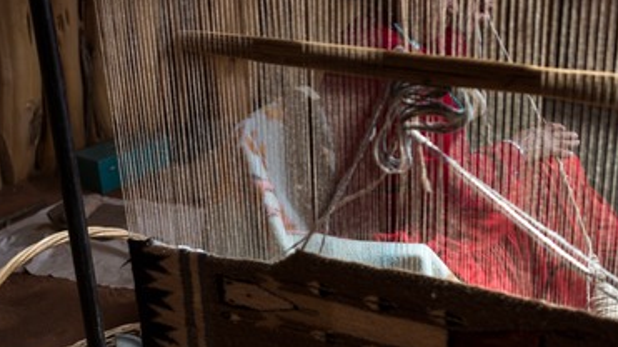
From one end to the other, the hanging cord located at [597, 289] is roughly 2.4 feet.
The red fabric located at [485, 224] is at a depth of 7.5 feet.
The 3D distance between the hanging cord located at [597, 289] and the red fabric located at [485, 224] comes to 0.9 feet.
